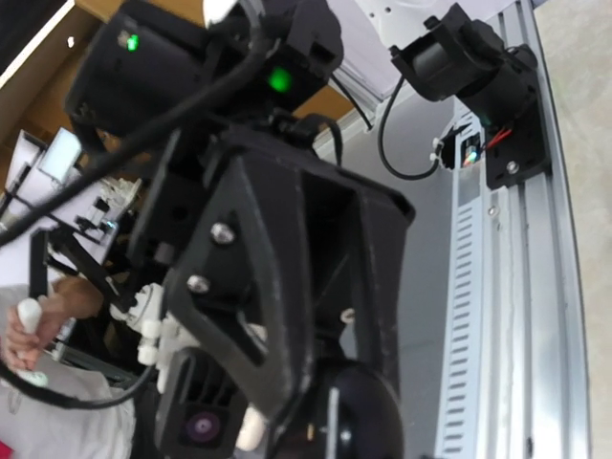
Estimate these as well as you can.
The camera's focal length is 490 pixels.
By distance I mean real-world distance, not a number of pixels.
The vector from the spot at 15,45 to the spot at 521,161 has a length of five hundred twenty-eight centimetres.
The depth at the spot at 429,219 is fifty-three centimetres.
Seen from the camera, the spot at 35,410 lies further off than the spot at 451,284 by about thirty-nine centimetres.
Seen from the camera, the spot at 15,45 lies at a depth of four hundred thirty-two centimetres.
